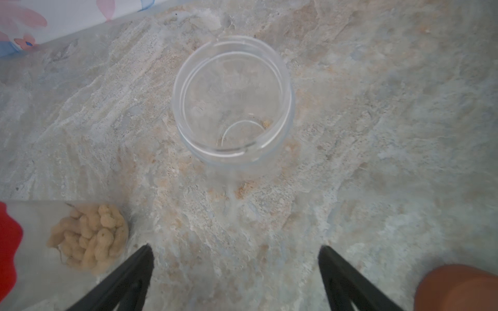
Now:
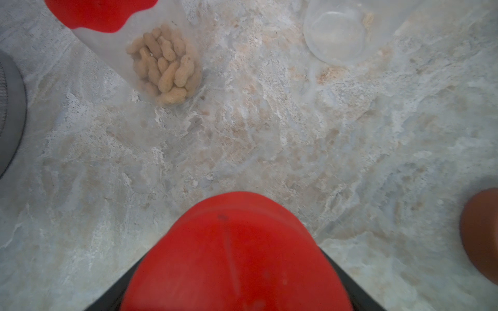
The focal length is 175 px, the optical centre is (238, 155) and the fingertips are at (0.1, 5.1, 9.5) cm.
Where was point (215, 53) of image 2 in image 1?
[139, 195]
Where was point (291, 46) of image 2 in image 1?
[206, 166]
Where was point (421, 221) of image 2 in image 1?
out of view
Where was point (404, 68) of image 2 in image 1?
[314, 157]
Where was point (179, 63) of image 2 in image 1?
[96, 240]
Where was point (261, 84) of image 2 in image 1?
[186, 215]
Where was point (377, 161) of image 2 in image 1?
[313, 269]
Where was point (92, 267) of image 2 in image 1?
out of view
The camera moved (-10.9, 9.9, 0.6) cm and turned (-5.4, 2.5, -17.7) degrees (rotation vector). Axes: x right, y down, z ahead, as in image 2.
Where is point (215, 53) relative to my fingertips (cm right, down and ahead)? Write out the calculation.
Same point in image 1: (139, 195)
Lens distortion: small, but non-square pixels can throw off triangulation
Estimated depth: about 20.7 cm
Right of the camera: about -2.7 cm
Down from the camera: about -11.3 cm
Offset = (right, down, depth) - fingertips = (-2.7, -11.3, 20.7) - (0.1, 5.1, 9.5) = (-2.8, -16.4, 11.2) cm
Between the fingers? no
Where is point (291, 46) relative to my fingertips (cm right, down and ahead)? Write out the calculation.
Same point in image 1: (206, 166)
Lens distortion: small
Without the rotation = (206, 166) rotated by (5.4, -2.5, 17.7) degrees = (199, 138)
Shift in x = 199 - 291 = -92 px
Pixels from centre = 199 - 238 = -39 px
Depth = (focal length * move right - pixels from centre * move ahead) / shift = (175 * (-10.9) - (-39) * 0.6) / (-92) = (-1907.5 - (-23.4)) / (-92) = -1884.1 / (-92) = 20.5 cm
Right of the camera: about 6.4 cm
Down from the camera: about -12.0 cm
Offset = (right, down, depth) - fingertips = (6.4, -12.0, 20.5) - (0.1, 5.1, 9.5) = (6.3, -17.1, 11.0) cm
Between the fingers? no
